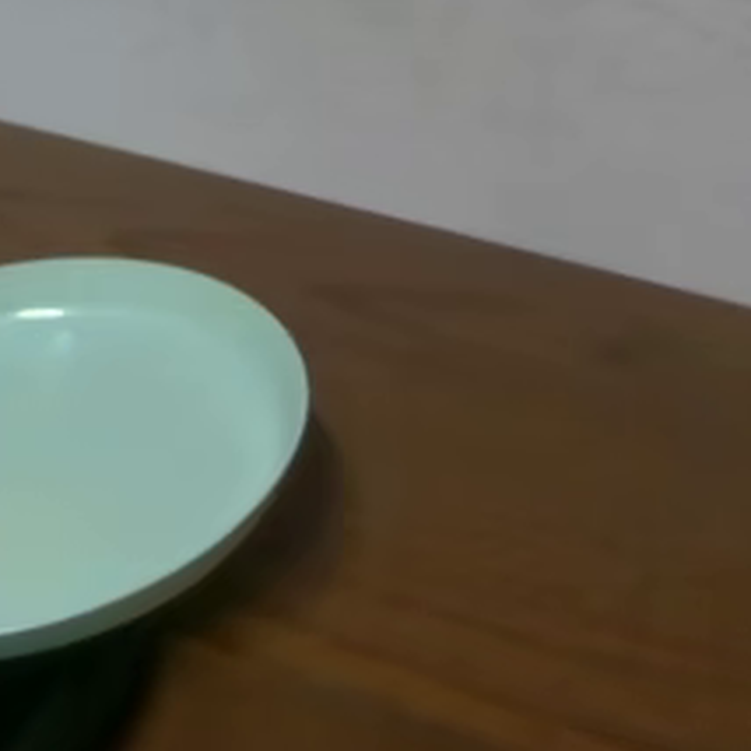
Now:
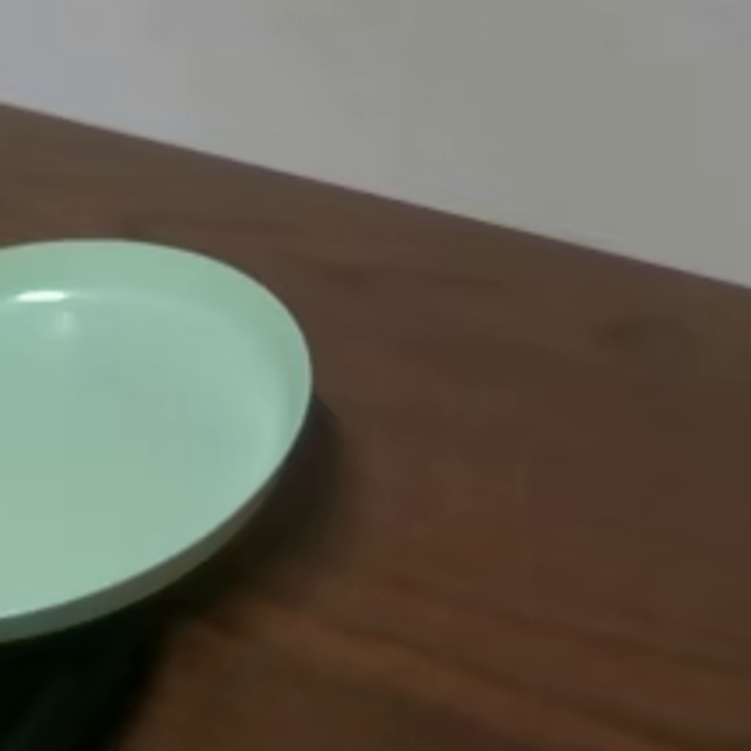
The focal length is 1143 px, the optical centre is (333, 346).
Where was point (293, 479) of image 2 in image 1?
[289, 496]
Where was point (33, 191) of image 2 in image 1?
[31, 208]
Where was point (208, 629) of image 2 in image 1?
[205, 646]
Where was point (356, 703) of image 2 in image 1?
[352, 719]
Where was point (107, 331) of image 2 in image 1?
[104, 348]
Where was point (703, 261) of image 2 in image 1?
[697, 279]
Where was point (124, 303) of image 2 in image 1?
[122, 320]
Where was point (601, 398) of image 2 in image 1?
[596, 415]
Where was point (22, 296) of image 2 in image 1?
[20, 313]
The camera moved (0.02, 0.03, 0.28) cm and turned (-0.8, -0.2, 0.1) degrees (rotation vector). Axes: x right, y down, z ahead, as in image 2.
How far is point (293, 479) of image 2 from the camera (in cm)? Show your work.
Match in image 1: (289, 496)
Lens distortion: small
Corrected for the turn = (289, 496) rotated by (0.8, 0.2, -0.1) degrees = (293, 480)
Shift in y = 480 − 479 = 1 px, too small to triangulate
Estimated depth ≈ 39.6 cm
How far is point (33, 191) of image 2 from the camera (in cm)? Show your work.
Match in image 1: (31, 208)
Lens distortion: small
Corrected for the turn = (31, 208) rotated by (0.8, 0.2, -0.1) degrees = (34, 192)
Shift in x = 34 − 33 = 1 px, too small to triangulate
Estimated depth ≈ 56.2 cm
